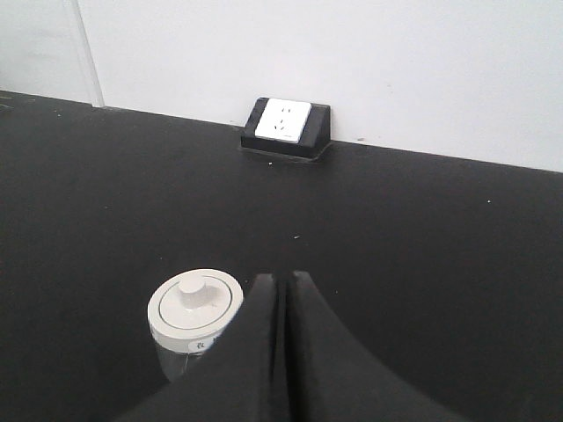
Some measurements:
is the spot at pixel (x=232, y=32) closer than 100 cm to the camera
Yes
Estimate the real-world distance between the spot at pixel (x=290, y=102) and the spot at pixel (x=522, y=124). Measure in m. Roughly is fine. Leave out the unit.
0.38
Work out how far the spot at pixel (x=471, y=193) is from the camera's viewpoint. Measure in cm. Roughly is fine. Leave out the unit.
65
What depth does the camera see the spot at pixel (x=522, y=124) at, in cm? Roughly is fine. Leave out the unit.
68
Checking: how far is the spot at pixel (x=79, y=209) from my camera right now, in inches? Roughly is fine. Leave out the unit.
26
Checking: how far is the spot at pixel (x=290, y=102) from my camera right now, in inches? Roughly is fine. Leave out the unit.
32
